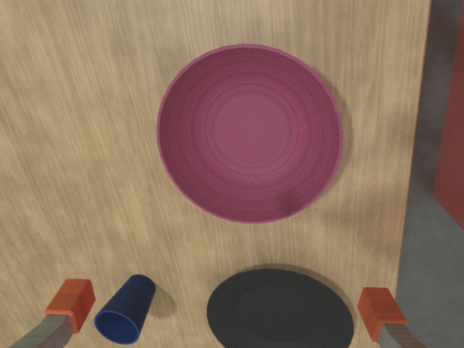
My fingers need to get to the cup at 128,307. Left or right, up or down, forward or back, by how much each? Left 14.3 centimeters, down 25.4 centimeters, forward 19.8 centimeters
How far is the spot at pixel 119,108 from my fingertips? ~30.2 centimeters
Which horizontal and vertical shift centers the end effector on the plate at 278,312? Right 7.1 centimeters, down 29.1 centimeters
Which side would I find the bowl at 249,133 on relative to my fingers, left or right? Right
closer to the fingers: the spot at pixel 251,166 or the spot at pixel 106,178 The spot at pixel 251,166
